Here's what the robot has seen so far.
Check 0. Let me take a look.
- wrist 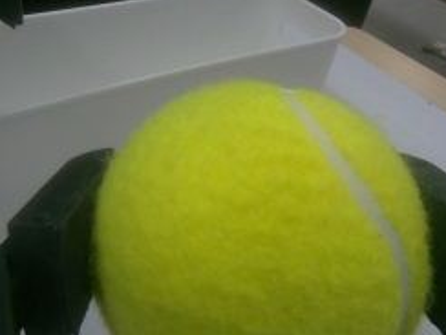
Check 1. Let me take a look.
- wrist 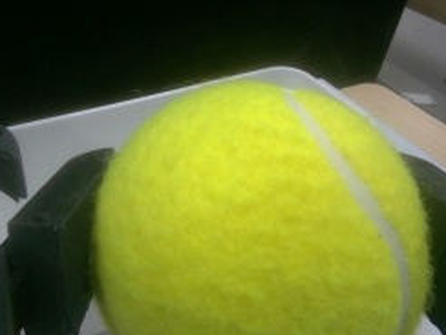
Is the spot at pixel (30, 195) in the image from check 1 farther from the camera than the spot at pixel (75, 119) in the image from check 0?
yes
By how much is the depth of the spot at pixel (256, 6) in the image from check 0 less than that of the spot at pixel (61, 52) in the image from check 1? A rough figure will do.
27 inches
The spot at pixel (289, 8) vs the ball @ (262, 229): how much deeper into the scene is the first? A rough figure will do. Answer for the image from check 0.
10 inches
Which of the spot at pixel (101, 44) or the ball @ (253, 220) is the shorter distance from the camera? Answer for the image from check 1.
the ball @ (253, 220)
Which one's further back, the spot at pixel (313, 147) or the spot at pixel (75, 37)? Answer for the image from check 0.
the spot at pixel (75, 37)
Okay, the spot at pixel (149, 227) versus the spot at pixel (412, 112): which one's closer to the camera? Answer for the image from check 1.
the spot at pixel (149, 227)
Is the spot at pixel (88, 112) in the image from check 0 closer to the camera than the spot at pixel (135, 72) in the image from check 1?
yes
